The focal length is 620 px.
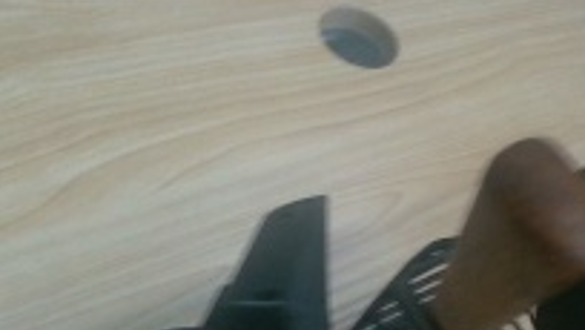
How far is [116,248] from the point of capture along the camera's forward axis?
26.4cm

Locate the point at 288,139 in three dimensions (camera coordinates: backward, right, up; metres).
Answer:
(-0.320, -0.001, 0.012)

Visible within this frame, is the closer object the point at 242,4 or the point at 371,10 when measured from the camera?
the point at 242,4

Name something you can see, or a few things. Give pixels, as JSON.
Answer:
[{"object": "wooden handle", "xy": [523, 236]}]

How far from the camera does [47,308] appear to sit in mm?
243

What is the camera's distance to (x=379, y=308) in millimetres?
170

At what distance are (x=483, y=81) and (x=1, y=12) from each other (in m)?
0.264

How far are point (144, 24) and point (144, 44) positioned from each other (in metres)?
0.014

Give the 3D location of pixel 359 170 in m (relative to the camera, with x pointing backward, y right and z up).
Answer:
(-0.320, 0.035, -0.003)

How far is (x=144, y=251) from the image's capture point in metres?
0.266

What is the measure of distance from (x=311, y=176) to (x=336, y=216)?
25mm

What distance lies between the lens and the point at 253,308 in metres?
0.075

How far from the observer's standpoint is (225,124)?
0.316 m

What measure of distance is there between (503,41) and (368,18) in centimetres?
9.8

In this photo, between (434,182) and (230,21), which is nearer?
(434,182)

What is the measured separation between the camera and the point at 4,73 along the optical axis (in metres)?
0.302

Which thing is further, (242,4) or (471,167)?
(242,4)

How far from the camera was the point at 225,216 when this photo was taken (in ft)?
0.936
